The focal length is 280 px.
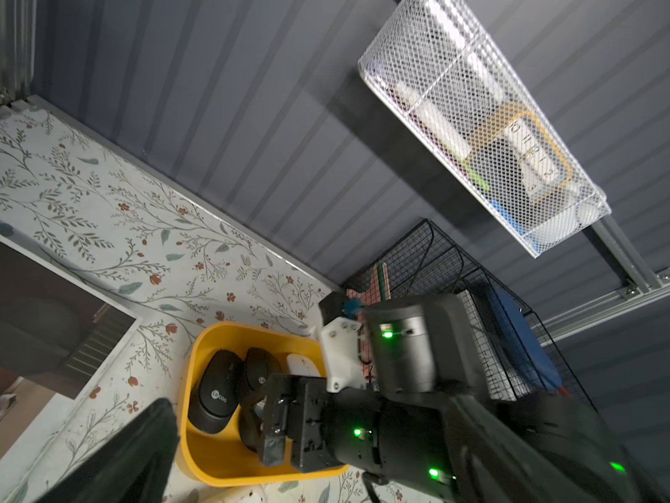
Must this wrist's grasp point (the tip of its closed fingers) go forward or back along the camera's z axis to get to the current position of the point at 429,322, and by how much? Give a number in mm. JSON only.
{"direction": "forward", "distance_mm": 100}

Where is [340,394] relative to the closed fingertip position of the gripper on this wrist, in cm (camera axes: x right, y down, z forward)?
(1.3, 6.8, 15.6)

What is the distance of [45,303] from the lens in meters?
0.257

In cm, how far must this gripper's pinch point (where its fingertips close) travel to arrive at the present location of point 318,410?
17.1

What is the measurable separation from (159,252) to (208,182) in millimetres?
186

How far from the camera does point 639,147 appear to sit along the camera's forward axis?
1.636ft

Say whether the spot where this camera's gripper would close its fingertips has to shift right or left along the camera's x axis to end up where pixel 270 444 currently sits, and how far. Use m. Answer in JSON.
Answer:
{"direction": "left", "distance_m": 0.046}

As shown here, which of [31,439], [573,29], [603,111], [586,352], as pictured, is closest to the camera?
[31,439]

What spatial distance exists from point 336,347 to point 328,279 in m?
0.389

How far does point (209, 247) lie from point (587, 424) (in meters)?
0.492

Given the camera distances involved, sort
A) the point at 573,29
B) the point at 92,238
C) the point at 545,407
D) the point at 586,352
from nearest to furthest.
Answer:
the point at 545,407 < the point at 92,238 < the point at 573,29 < the point at 586,352

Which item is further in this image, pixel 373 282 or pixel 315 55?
pixel 373 282

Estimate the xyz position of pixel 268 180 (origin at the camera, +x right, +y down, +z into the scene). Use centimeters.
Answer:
(-13.3, -13.0, 54.4)

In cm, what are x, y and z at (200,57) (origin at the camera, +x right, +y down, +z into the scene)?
(-20.7, -27.9, 41.3)

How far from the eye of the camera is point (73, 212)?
1.179 feet

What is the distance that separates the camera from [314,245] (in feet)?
2.112

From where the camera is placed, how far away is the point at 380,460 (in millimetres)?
207

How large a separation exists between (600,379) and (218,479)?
813mm

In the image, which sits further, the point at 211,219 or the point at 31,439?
the point at 211,219

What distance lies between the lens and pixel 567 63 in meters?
0.425

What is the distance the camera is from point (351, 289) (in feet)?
2.309

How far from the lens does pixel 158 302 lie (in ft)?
1.228

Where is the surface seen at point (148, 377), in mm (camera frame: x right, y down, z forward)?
(-226, 143, 321)

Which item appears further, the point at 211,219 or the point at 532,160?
the point at 211,219

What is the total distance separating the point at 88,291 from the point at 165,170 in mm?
317

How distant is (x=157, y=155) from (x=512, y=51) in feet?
1.966

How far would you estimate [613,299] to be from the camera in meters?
0.709
